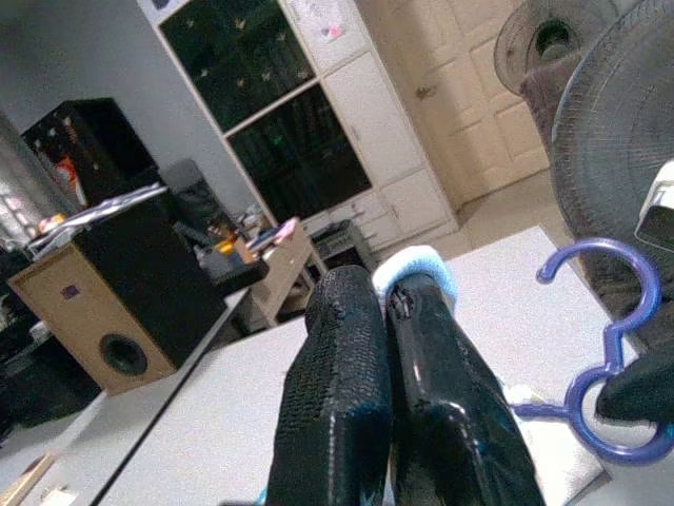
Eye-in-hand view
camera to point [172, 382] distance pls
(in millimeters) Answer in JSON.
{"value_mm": 900}
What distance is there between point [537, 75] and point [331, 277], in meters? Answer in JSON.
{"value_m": 1.153}
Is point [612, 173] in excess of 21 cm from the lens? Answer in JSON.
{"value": true}
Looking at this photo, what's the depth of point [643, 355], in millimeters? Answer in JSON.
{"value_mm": 207}
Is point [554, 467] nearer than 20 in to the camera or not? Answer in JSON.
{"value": true}
